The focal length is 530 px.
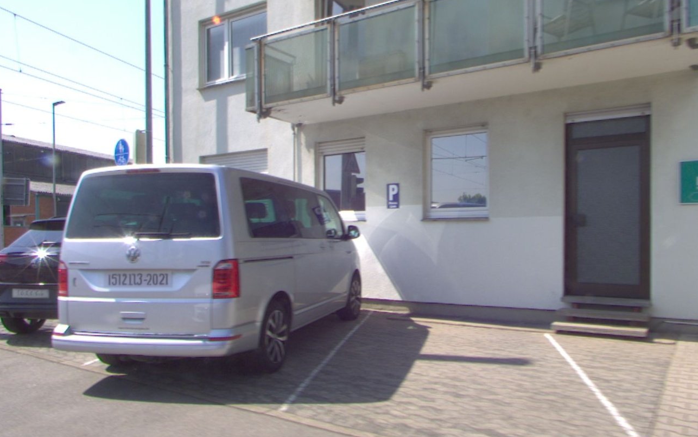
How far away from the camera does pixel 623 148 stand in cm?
699

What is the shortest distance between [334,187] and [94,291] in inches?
264

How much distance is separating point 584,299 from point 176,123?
922 centimetres

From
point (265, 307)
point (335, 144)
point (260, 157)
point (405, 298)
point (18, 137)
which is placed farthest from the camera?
point (18, 137)

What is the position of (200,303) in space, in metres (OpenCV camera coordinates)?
(-1.24, 0.68, 4.49)

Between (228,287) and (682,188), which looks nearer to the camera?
(228,287)

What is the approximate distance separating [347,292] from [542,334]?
2747mm

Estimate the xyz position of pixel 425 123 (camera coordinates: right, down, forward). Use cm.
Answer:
(123, -146, 852)

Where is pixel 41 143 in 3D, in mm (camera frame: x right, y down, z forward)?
(-23871, -5540, 43206)

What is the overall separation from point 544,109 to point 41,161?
41.9m

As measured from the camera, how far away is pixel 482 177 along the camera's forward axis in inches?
329

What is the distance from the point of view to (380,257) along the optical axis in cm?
898

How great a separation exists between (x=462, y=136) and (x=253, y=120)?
14.3ft

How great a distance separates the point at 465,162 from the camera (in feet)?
28.0

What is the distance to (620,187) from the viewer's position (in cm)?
701

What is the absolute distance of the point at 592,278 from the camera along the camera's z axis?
23.5 feet

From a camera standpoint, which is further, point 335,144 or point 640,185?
point 335,144

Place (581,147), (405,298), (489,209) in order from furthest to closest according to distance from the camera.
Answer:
(405,298) > (489,209) > (581,147)

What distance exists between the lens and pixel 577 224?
7.23 m

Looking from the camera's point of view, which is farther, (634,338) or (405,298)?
(405,298)

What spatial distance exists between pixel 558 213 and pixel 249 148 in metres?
6.16

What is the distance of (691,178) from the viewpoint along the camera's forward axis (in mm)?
6357

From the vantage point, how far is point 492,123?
787 centimetres
